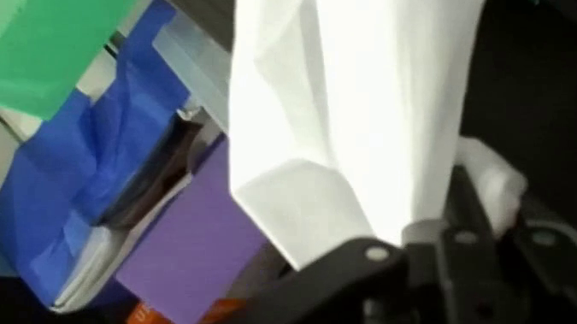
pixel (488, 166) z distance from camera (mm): 157
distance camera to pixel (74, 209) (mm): 328
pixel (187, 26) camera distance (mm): 250
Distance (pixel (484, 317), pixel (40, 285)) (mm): 304
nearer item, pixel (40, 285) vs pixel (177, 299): pixel (177, 299)
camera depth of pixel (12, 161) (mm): 355
